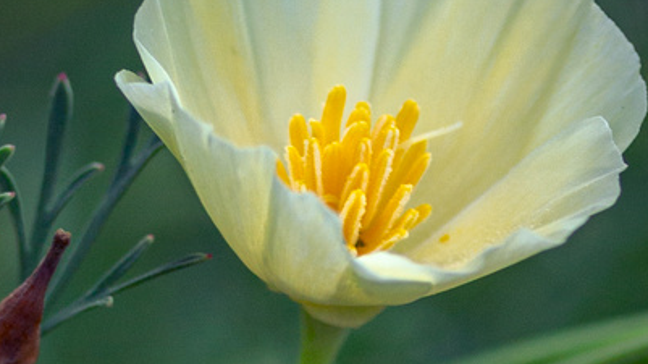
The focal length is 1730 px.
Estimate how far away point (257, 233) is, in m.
0.153
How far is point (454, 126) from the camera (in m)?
0.174
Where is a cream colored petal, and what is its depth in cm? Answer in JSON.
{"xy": [278, 220], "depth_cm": 15.0}
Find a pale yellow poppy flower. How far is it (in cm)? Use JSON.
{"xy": [378, 94], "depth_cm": 18.2}
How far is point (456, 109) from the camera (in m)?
0.178
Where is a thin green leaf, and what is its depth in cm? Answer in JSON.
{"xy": [109, 198], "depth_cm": 15.4}
